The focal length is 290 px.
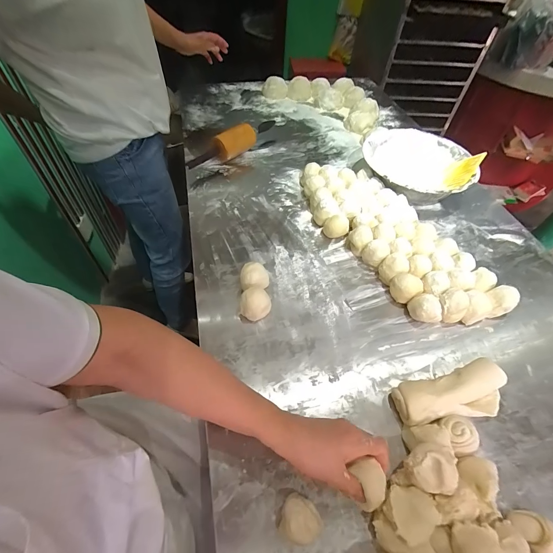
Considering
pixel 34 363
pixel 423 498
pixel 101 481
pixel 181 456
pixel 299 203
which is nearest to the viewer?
pixel 34 363

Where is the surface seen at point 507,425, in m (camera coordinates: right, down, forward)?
(0.350, 0.226, 0.447)

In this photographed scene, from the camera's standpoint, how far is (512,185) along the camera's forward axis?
1.98 metres

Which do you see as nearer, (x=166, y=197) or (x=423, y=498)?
(x=423, y=498)

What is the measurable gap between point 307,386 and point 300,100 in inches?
41.63

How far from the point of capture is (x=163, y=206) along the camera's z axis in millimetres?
890

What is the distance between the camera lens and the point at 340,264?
0.62m

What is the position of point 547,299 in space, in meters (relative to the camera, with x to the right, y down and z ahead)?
(0.546, 0.046, 0.593)

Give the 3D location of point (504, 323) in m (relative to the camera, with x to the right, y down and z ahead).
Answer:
(0.429, 0.089, 0.555)

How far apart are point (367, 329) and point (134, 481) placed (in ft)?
1.32

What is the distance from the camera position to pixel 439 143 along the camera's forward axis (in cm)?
79.9

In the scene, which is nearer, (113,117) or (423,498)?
(423,498)

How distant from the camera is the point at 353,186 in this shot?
0.71m

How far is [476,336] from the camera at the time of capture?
21.08 inches

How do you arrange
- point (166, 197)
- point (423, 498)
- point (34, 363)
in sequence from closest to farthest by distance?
point (34, 363)
point (423, 498)
point (166, 197)

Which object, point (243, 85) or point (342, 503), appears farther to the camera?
point (243, 85)

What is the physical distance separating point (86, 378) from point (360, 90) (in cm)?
121.5

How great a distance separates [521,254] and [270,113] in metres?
0.86

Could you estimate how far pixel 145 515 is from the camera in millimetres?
322

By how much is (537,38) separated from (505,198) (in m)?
0.94

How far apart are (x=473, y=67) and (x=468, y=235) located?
1.39m

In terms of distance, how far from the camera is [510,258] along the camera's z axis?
25.86 inches

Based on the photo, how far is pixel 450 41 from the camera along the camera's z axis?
140.4 centimetres
